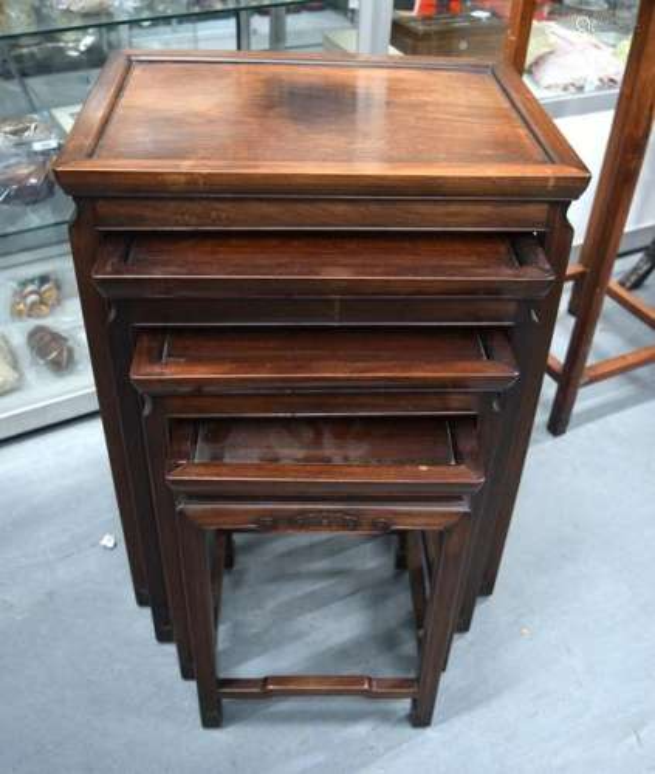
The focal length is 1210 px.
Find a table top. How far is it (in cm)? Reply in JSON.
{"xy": [316, 130], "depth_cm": 107.1}
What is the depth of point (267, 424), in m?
1.08
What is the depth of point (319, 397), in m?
1.04
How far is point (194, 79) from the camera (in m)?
1.17
